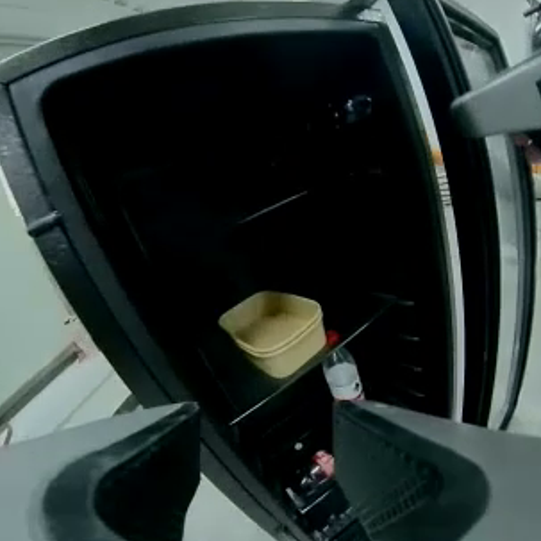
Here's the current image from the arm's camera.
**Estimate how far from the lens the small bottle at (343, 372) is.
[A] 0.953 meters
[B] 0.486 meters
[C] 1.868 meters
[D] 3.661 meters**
[B] 0.486 meters

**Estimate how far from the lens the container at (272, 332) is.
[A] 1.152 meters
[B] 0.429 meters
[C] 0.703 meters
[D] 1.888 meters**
[B] 0.429 meters

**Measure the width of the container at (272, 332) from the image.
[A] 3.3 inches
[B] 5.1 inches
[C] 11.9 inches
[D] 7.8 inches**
[B] 5.1 inches

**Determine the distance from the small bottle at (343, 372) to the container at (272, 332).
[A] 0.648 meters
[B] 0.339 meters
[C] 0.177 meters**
[C] 0.177 meters

